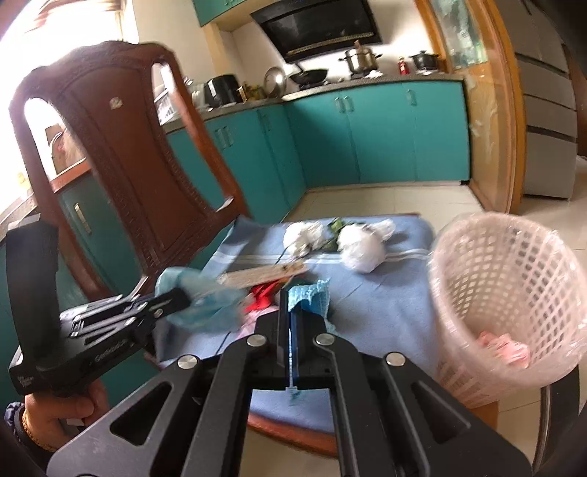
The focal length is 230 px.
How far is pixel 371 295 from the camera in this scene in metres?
0.280

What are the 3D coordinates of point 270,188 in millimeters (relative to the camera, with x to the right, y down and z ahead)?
(-116, -292, 1298)

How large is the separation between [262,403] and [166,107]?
1079 mm

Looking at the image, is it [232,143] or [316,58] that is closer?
[232,143]

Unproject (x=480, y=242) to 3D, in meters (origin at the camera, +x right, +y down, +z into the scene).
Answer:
(0.306, 0.007, 0.268)

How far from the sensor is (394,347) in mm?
206

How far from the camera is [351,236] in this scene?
0.997 feet

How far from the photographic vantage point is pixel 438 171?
126.7 centimetres

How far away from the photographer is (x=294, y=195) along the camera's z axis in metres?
1.554

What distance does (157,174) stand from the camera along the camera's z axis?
0.356 m

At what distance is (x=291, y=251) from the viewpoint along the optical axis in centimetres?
41.2

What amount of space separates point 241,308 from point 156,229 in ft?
0.826

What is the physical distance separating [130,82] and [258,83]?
1.868m

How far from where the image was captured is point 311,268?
37.2cm

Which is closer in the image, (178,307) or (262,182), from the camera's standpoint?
(178,307)

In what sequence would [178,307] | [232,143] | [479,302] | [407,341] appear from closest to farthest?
[178,307], [407,341], [479,302], [232,143]

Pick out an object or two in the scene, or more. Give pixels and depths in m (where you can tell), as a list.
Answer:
- white lattice trash basket (488, 279)
- brighter blue cloth wipe (310, 295): 0.110 m

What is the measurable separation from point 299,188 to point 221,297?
4.977ft
